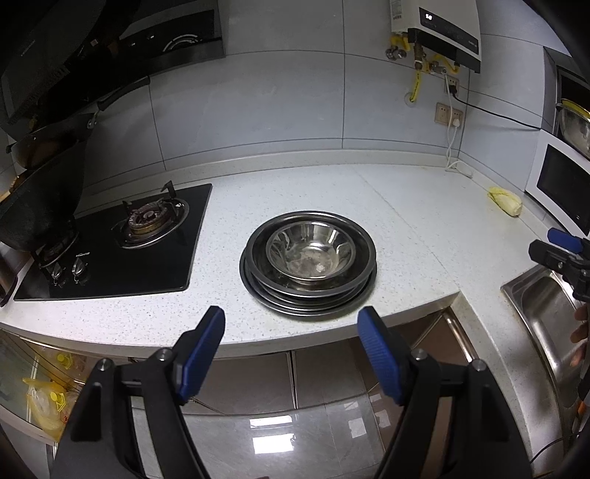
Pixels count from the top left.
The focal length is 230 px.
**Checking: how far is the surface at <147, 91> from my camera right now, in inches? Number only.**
17.3

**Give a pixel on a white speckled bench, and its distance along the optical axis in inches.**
<368, 191>, 21.9 inches

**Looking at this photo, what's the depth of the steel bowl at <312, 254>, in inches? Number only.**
14.1

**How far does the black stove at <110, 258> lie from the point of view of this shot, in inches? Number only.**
14.9

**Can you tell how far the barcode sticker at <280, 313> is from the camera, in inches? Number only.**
barcode sticker not found

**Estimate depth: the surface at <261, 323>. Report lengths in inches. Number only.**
11.0

